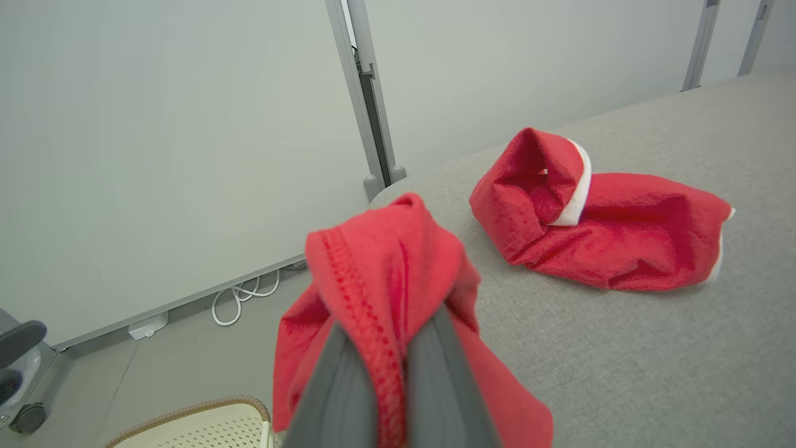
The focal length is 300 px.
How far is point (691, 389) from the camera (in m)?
0.183
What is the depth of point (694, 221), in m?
0.218
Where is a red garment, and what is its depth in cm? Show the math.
Location: (617, 231)
Opposite edges: (581, 282), (611, 173)
Size in the image = sqrt((611 - 581)^2 + (282 - 173)^2) = 113 px
Physical size: about 9.9 cm
Depth = focal length * physical size / size in the image = 300 * 9.9 / 113 = 26.3 cm
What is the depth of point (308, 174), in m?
0.758
